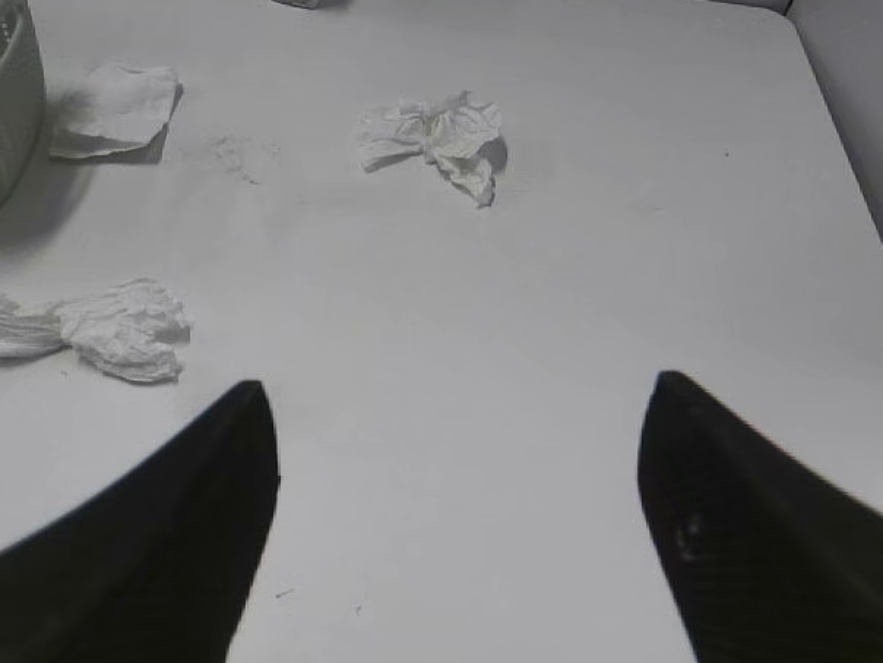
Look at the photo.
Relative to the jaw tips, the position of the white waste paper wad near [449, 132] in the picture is higher.
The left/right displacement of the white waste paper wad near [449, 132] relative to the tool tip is 0.1 inches left.
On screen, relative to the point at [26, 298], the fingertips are lower.
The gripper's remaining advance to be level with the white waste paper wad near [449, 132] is 14.6 inches.
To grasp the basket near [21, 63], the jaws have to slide left.
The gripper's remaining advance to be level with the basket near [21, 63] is 11.5 inches.
